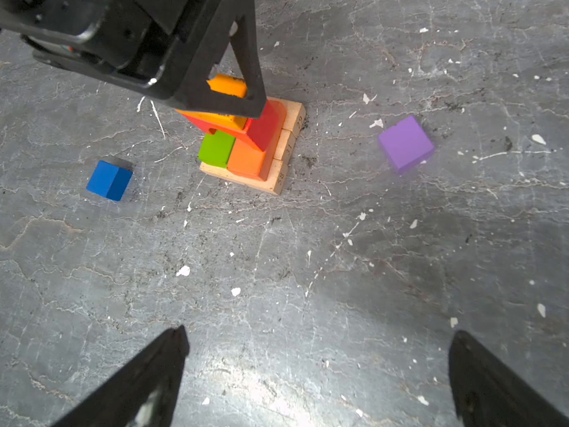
If the blue block located at (x=109, y=180) tows the purple cube located at (x=406, y=145) behind it, which way is the pair heading in the image, left or right?
left
In the camera's image, would moving the purple cube located at (x=406, y=145) straight to the left head it toward the blue block located at (x=109, y=180)?
yes
